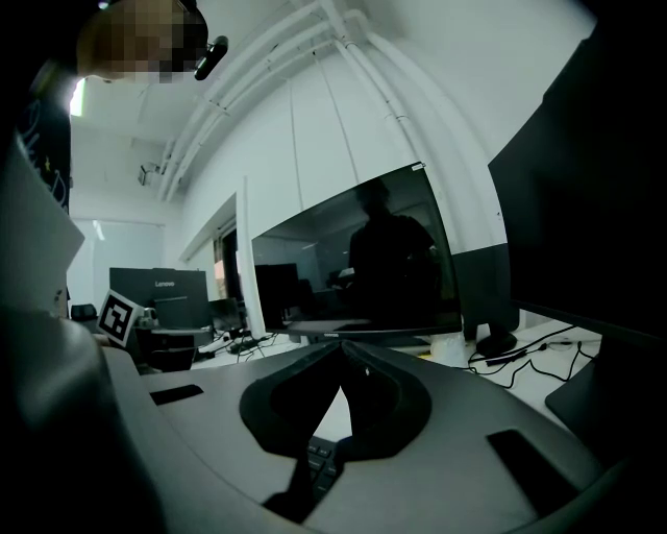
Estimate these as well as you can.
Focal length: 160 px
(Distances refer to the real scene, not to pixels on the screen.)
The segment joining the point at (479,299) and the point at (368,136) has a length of 76.5 centimeters.
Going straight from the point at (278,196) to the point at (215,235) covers 129.5 centimeters.
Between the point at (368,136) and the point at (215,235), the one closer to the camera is the point at (368,136).
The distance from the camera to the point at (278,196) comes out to 82.3 centimeters.
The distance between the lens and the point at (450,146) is 42.5 centimeters.
